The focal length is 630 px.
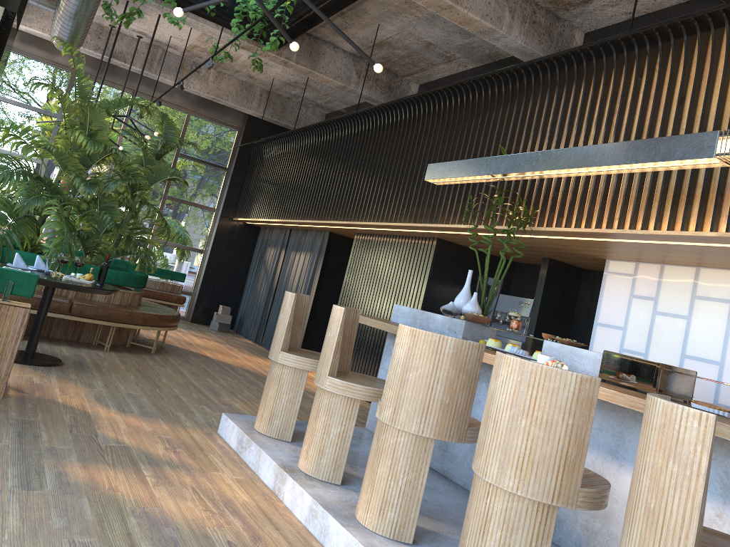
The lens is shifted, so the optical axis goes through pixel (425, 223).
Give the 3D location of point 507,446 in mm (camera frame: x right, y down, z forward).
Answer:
(309, 844, 2381)

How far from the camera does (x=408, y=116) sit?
24.1 ft

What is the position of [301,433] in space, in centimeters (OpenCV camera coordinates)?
(-89, 152, 457)

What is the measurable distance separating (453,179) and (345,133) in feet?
12.7

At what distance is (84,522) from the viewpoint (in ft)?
8.92

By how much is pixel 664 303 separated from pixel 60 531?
4336mm

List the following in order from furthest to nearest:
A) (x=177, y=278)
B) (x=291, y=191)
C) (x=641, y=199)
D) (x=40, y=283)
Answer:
(x=177, y=278)
(x=291, y=191)
(x=40, y=283)
(x=641, y=199)

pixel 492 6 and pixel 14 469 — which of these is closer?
pixel 14 469

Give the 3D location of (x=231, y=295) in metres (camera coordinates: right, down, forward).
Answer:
(-3.68, 1.39, 12.01)

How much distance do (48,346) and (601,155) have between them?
5.67 metres

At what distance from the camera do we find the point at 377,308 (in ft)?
25.7

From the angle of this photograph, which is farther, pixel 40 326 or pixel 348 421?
pixel 40 326

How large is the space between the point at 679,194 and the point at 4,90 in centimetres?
1057

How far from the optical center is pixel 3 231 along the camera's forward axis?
7.19 meters

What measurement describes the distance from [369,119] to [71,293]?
4002mm

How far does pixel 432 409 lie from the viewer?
9.80ft

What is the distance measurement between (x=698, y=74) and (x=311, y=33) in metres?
5.67

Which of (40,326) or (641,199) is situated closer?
(641,199)

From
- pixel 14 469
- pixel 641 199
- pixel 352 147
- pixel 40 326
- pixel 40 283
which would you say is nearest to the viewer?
pixel 14 469

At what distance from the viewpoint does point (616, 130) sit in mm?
4685

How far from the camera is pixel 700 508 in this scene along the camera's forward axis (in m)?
1.73

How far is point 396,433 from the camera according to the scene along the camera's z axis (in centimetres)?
303

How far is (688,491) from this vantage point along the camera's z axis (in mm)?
1758
